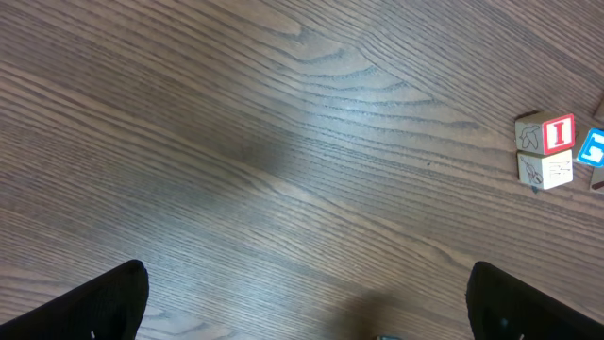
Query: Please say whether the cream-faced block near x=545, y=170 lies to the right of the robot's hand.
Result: Yes.
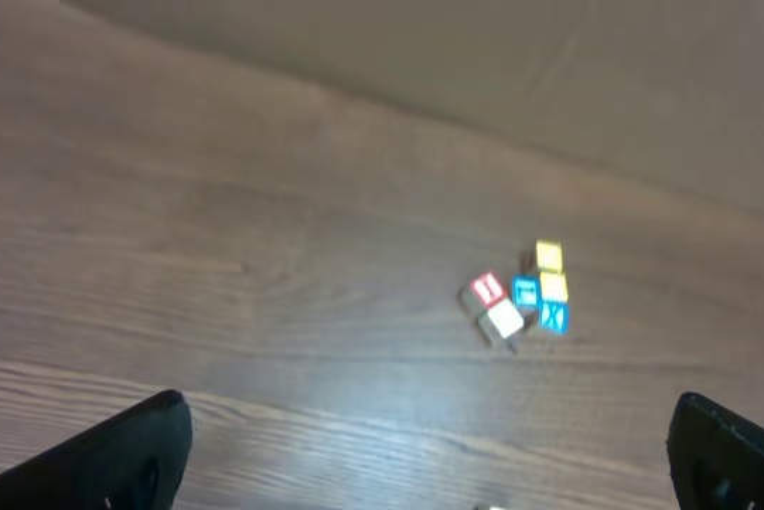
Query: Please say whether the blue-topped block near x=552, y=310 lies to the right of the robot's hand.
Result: Yes.
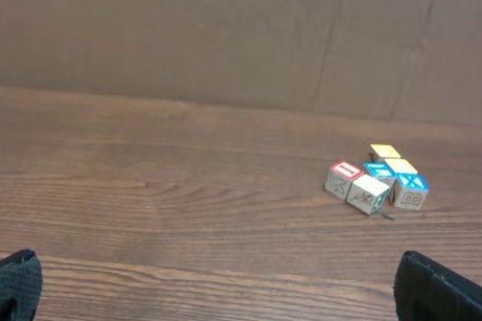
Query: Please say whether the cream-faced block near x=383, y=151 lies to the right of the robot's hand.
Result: Yes.
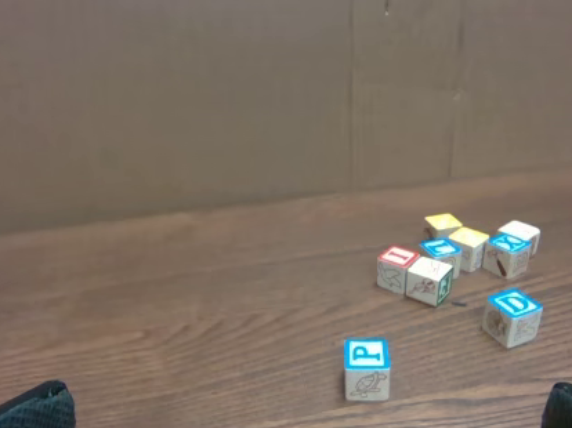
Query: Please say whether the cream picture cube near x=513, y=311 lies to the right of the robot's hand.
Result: Yes.
